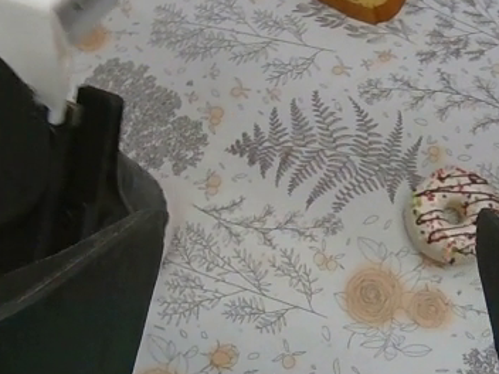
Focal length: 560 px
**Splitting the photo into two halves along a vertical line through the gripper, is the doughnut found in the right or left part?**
Right.

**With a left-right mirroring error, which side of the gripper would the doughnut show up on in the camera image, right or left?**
Left.

